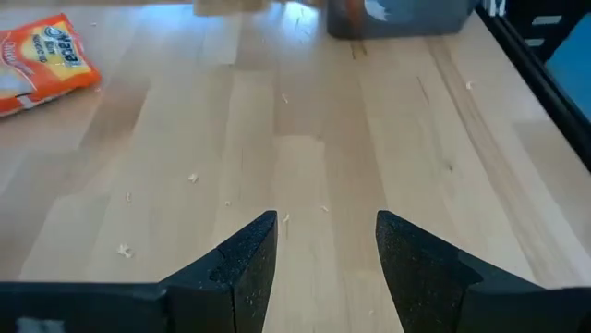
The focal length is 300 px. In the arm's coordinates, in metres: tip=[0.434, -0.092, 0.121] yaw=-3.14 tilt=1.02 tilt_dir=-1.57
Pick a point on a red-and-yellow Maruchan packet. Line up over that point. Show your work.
Red-and-yellow Maruchan packet: pixel (46, 67)
Where the gripper would land: (312, 310)
Gap right in the picture ≈ -0.280 m
Gap up in the picture ≈ 0.228 m
Picture right, in the arm's axes = (cos(yaw), sin(yaw)) = (cos(-3.14), sin(-3.14)) = (-1.000, -0.002)
Picture up, in the arm's axes = (-sin(yaw), cos(yaw)) = (0.002, -1.000)
Move = gap right × picture right + gap up × picture up = -0.280 × (-1.000, -0.002) + 0.228 × (0.002, -1.000) = (0.280, -0.227) m
Goal = tip + move = (0.434, -0.092) + (0.280, -0.227) = (0.714, -0.319) m
Length of the move = √(0.280² + (-0.227)²) = 0.360 m
Already lined up (within 0.02 m)? 0.360 ≥ 0.02, so no
